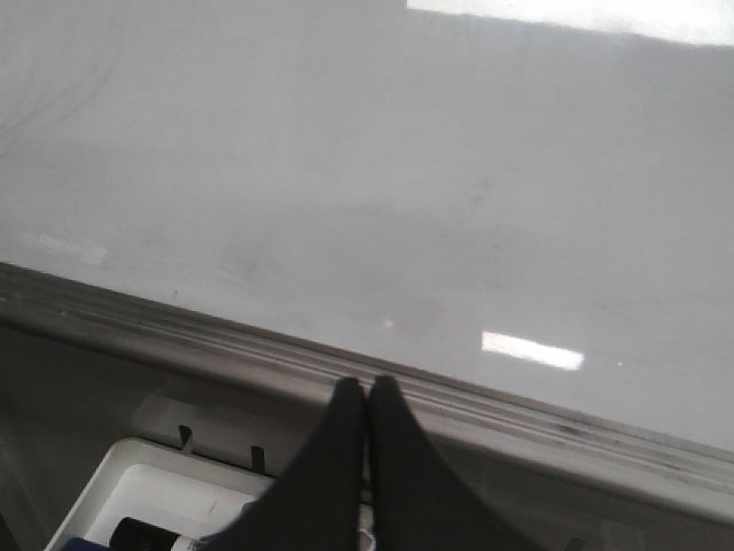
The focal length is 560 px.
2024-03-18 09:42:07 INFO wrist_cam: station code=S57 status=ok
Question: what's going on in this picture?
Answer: a dark gripper is in front of a shiny pale grey board with a metal edge, and there's a white tray with some dark-ended things in it below.

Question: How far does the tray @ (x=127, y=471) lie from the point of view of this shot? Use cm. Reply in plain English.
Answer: Maybe 30.4 centimetres.

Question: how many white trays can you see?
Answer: just one

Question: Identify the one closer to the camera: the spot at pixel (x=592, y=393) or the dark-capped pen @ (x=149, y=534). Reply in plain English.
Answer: Closer: the spot at pixel (x=592, y=393)

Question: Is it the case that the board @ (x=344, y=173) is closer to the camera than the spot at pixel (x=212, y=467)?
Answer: yes

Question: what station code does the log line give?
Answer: S57

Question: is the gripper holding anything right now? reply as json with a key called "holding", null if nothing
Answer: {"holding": null}

